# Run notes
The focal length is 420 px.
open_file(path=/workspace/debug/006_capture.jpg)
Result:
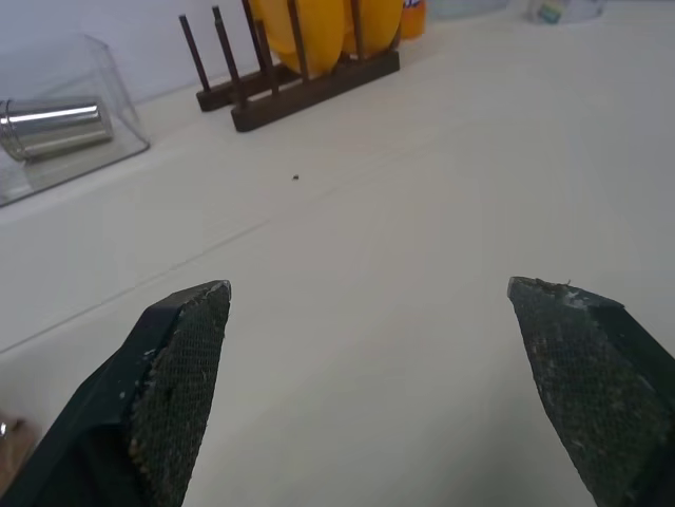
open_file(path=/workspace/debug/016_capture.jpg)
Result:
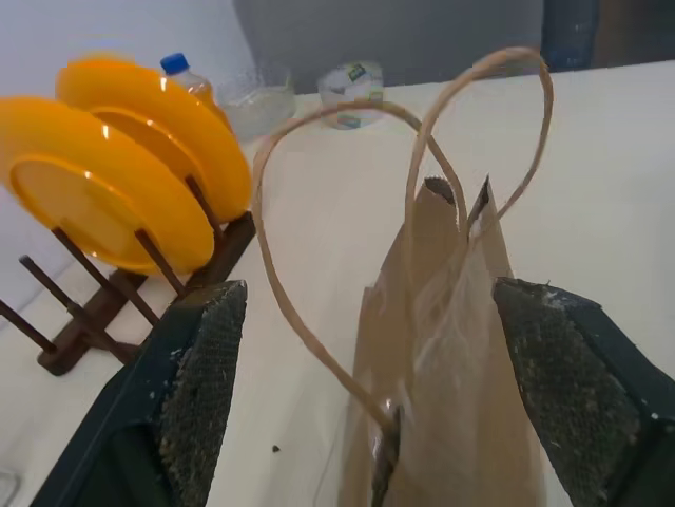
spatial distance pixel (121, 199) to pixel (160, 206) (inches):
1.0
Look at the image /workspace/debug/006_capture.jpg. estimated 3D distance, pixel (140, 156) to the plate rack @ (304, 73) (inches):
7.0
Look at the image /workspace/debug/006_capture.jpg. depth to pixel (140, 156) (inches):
15.6
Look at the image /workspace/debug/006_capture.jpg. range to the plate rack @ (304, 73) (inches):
16.3
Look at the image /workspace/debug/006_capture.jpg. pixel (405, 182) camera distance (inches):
11.0
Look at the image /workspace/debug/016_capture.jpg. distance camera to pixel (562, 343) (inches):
3.0
